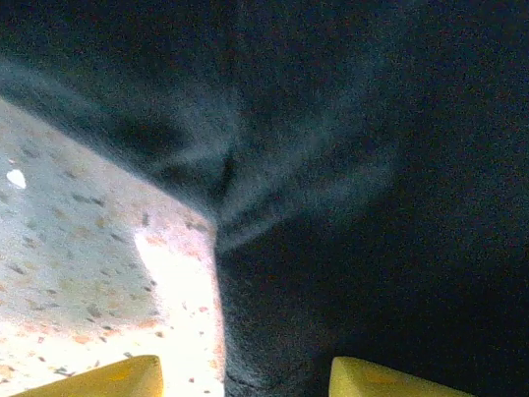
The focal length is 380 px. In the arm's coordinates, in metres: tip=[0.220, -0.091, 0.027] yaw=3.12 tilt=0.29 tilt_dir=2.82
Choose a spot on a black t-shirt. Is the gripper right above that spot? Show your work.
Black t-shirt: at (369, 196)
Going straight down, the gripper lands at: (233, 336)
Offset right in the picture ≈ 0.033 m
Offset up in the picture ≈ 0.039 m
Picture right, in the arm's axes = (cos(yaw), sin(yaw)) = (cos(3.12), sin(3.12)) = (-1.000, 0.022)
Picture up, in the arm's axes = (-sin(yaw), cos(yaw)) = (-0.022, -1.000)
Move = offset right × picture right + offset up × picture up = 0.033 × (-1.000, 0.022) + 0.039 × (-0.022, -1.000) = (-0.034, -0.038) m
Goal = tip + move = (0.220, -0.091) + (-0.034, -0.038) = (0.186, -0.129) m
Distance to move = √((-0.034)² + (-0.038)²) = 0.051 m
Lined up (within 0.02 m)? 0.051 ≥ 0.02, so no
